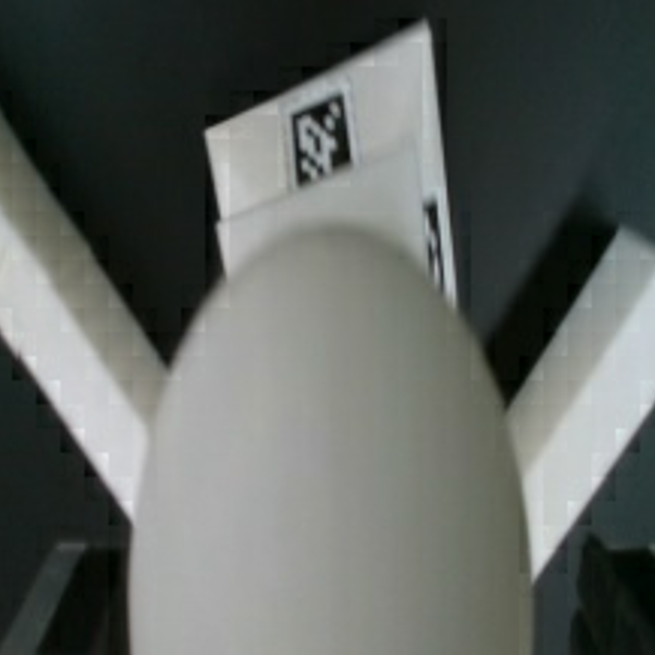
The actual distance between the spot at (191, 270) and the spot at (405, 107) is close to 0.097 metres.
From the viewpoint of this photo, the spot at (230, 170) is 0.167 metres away.
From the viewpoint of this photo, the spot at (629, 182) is 0.187 metres away.
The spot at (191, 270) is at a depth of 0.201 metres.
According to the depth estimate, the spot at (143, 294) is 0.204 metres from the camera.
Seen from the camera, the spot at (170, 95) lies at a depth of 0.191 metres.
